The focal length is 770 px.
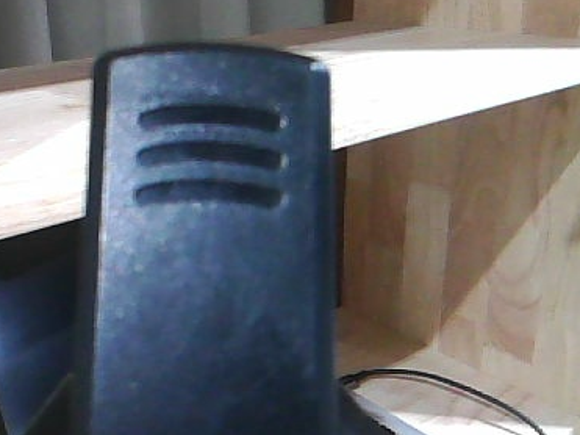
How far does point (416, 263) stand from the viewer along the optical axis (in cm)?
83.7

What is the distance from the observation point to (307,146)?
96 mm

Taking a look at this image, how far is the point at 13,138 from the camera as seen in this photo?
373 mm

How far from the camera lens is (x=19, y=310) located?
0.59 m

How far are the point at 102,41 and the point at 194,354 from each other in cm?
67.6

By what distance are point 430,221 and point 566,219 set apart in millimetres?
143

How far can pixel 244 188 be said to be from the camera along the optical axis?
0.305 ft

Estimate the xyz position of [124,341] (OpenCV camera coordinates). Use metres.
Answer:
(-0.019, 0.014, 0.087)

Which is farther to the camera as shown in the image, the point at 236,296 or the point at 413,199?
the point at 413,199

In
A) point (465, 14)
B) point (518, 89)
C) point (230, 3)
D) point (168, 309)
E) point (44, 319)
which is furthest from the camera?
point (230, 3)

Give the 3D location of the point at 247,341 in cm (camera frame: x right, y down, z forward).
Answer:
(-0.5, 1.4, 9.0)

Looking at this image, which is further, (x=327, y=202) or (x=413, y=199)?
(x=413, y=199)

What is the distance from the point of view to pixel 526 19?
681 millimetres

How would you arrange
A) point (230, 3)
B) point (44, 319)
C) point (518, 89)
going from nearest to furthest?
1. point (518, 89)
2. point (44, 319)
3. point (230, 3)

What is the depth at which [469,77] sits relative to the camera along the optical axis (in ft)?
1.59

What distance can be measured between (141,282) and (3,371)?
545mm

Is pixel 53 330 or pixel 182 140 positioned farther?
pixel 53 330

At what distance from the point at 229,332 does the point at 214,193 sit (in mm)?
17

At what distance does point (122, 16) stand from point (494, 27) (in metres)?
0.34

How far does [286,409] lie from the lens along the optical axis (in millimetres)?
88

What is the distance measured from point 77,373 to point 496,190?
2.261 feet

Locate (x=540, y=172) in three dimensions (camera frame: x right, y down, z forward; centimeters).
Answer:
(21.5, -3.8, 70.7)

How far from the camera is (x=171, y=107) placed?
0.09 meters
